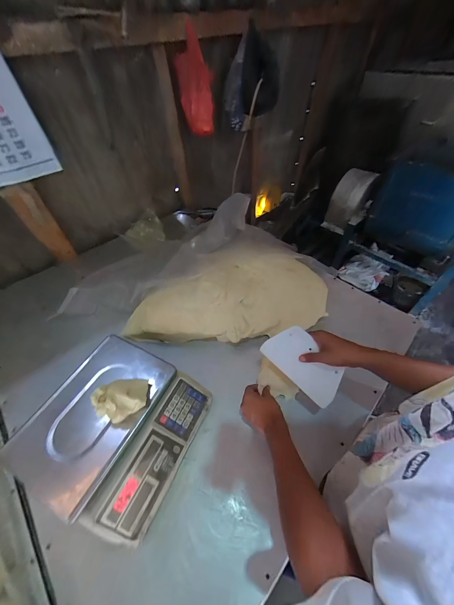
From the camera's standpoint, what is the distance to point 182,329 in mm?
681

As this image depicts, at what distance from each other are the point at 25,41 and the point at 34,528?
1369 mm

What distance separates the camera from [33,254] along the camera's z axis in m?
1.103

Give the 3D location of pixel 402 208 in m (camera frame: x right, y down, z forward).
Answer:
(1.114, -0.600, 1.459)

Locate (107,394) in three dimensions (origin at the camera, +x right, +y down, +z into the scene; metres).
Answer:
(-0.247, 0.190, 0.475)

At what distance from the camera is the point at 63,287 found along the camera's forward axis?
1000 mm

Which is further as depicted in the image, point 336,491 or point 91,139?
point 91,139

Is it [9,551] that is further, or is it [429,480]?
[9,551]

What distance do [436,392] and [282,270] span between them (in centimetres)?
50.9

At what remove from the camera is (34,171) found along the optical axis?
807 millimetres

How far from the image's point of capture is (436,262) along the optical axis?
5.508 feet

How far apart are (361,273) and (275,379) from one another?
1.677m

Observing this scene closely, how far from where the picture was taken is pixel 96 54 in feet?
2.789

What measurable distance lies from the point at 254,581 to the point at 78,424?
18.28 inches

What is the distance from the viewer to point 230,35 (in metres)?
1.303

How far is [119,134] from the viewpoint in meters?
1.157

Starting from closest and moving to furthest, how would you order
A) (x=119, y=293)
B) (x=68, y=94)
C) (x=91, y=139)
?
(x=119, y=293), (x=68, y=94), (x=91, y=139)

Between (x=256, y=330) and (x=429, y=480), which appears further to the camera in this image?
(x=256, y=330)

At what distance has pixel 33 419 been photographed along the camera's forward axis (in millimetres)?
521

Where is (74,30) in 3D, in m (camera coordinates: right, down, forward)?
(-0.504, -0.900, 0.758)

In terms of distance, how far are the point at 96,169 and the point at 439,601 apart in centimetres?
143.1

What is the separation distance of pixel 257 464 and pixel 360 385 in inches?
13.67

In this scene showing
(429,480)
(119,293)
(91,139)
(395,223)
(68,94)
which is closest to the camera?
(429,480)
